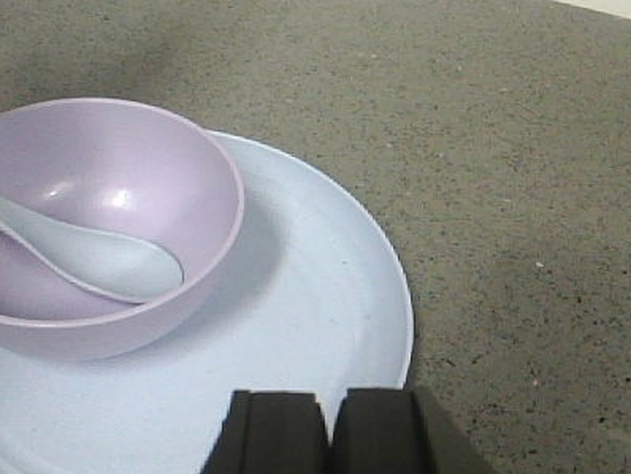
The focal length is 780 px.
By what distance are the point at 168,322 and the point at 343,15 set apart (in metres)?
0.330

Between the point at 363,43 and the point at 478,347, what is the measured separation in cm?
25.6

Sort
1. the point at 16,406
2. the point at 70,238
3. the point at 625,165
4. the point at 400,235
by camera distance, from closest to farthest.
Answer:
the point at 16,406 → the point at 70,238 → the point at 400,235 → the point at 625,165

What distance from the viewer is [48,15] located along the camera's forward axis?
517 millimetres

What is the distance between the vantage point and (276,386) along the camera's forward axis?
13.00 inches

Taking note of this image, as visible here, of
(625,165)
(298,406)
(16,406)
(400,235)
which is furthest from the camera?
(625,165)

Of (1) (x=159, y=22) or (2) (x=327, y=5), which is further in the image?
(2) (x=327, y=5)

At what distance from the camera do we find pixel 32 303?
1.109 ft

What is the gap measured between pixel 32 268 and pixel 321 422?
0.905ft

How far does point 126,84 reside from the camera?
47.4 cm

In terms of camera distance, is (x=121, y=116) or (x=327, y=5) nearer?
(x=121, y=116)

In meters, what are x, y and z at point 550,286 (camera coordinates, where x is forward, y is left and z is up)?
(0.398, -0.120, -0.025)

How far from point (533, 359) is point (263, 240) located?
13.9 cm

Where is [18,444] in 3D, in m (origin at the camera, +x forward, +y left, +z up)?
(0.299, 0.111, -0.078)

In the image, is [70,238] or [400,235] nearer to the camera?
[70,238]

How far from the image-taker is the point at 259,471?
3.63 inches

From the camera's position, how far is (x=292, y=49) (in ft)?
1.713

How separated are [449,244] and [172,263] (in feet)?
0.473

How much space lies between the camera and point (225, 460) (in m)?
0.095

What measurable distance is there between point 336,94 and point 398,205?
0.103 meters

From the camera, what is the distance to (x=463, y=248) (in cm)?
41.0

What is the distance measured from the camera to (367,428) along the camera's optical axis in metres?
0.104

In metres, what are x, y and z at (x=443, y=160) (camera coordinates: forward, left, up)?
(0.458, -0.075, 0.045)
